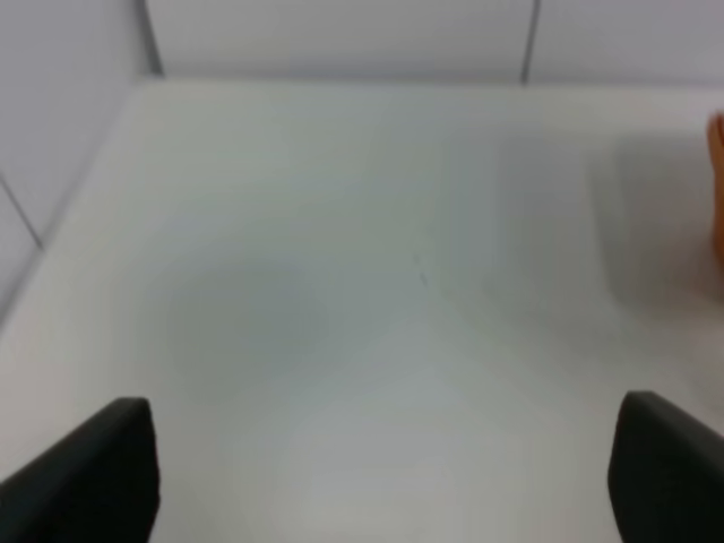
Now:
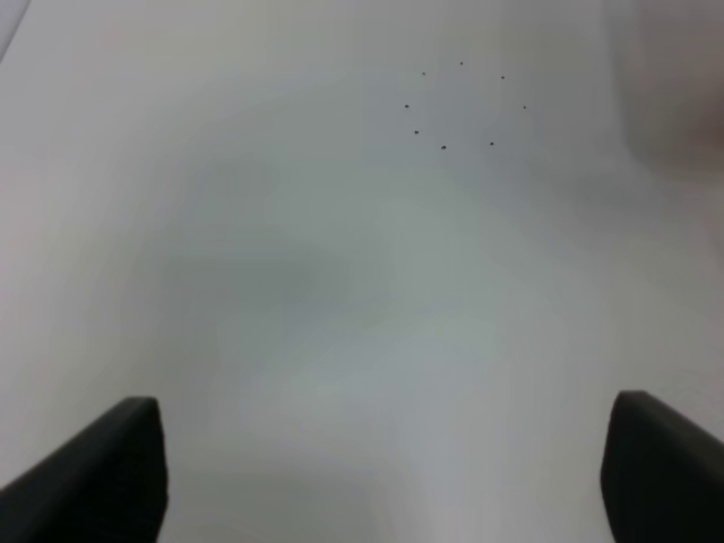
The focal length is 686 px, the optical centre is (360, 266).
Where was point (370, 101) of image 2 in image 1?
[388, 254]
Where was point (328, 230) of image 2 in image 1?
[351, 375]
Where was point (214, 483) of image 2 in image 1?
out of view
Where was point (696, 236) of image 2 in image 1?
[681, 386]
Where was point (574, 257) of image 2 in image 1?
[572, 404]
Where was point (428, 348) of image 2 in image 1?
[442, 491]
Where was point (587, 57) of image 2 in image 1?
[579, 215]
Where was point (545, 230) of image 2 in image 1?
[546, 377]
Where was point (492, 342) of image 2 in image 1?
[501, 485]
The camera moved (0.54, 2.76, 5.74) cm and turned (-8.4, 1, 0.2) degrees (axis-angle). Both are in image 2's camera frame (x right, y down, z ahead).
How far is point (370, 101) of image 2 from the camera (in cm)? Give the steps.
Same point in image 1: (388, 254)
Lens distortion: small
Without the rotation = (388, 254) rotated by (8.4, -1, -0.2) degrees = (376, 152)
Shift in y = 152 - 101 = 51 px
Pixels from centre = 152 - 266 = -114 px
Depth = (focal length × move down - pixels from centre × move ahead) / shift = (686 × 2.76 - (-114) × 5.74) / 51 = (1893.36 - (-654.36)) / 51 = 2547.72 / 51 = 50.0 cm
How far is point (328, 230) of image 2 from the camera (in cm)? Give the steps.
Same point in image 1: (351, 375)
Lens distortion: small
Without the rotation = (351, 375) rotated by (8.4, -1, -0.2) degrees = (339, 274)
Shift in y = 274 - 230 = 44 px
Pixels from centre = 274 - 266 = 8 px
Depth = (focal length × move down - pixels from centre × move ahead) / shift = (686 × 2.76 - 8 × 5.74) / 44 = (1893.36 - 45.92) / 44 = 1847.44 / 44 = 42.0 cm
